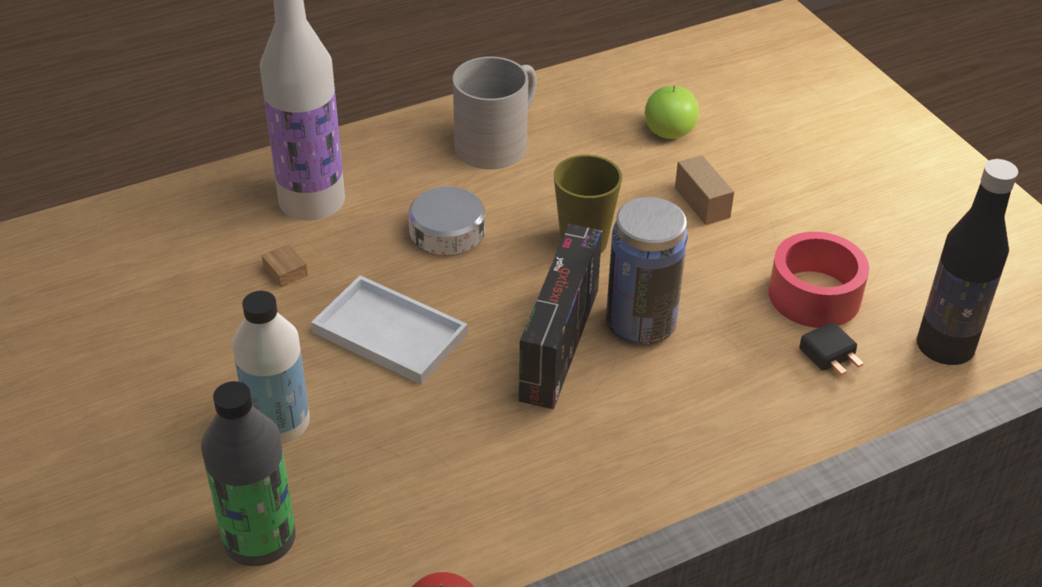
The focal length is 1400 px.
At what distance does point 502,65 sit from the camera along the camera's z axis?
1.65 metres

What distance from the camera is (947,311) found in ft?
4.55

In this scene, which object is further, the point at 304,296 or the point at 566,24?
the point at 566,24

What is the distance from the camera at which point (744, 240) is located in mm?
1566

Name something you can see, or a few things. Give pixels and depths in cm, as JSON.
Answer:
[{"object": "bottle", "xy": [272, 364], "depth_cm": 126.9}, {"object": "tray", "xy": [390, 329], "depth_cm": 145.3}]

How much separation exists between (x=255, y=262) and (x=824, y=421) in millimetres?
629

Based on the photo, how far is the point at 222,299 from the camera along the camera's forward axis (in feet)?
4.88

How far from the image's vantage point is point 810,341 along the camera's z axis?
1.42 metres

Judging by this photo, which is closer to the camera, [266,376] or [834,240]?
[266,376]

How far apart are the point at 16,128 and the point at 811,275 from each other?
2.13 meters

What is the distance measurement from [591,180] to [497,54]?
182.5 centimetres

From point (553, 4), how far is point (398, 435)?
2285 millimetres

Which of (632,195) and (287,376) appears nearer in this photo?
(287,376)

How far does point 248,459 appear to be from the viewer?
115.0 centimetres

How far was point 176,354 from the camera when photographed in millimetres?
1428

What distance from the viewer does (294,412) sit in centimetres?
132.5

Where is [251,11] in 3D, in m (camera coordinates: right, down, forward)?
(-0.659, -0.690, 3.426)

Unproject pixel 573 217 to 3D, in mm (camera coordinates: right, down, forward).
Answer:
(56, -82, 1497)
